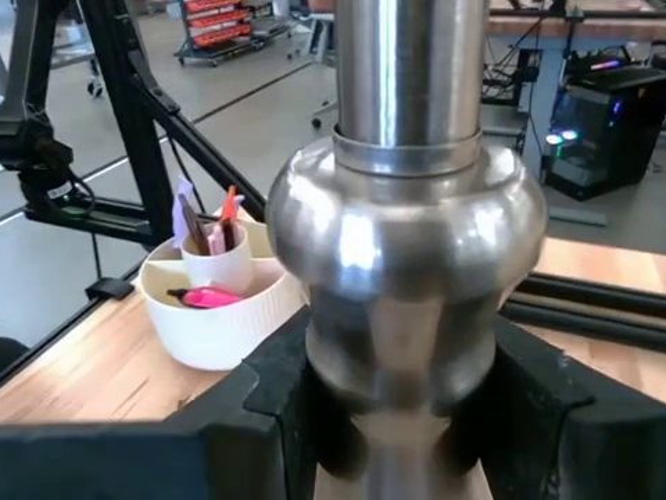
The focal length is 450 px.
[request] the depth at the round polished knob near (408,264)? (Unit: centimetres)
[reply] 5.8
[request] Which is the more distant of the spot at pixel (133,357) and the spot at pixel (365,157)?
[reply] spot at pixel (133,357)
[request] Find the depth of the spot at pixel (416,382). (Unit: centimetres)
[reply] 6.7
